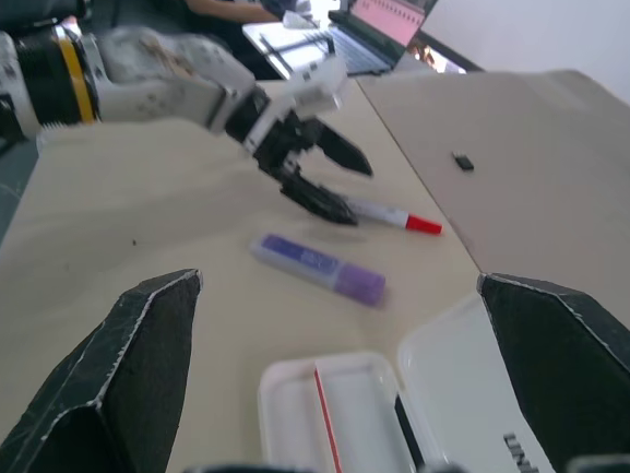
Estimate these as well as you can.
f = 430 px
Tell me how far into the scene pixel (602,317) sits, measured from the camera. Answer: Approximately 7.0 centimeters
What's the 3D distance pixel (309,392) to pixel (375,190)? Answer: Approximately 23.0 centimeters
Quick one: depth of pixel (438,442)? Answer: Approximately 24.1 centimeters
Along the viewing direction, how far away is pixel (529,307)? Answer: Approximately 8.3 centimeters
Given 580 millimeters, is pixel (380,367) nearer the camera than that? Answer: Yes
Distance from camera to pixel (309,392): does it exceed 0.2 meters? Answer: Yes
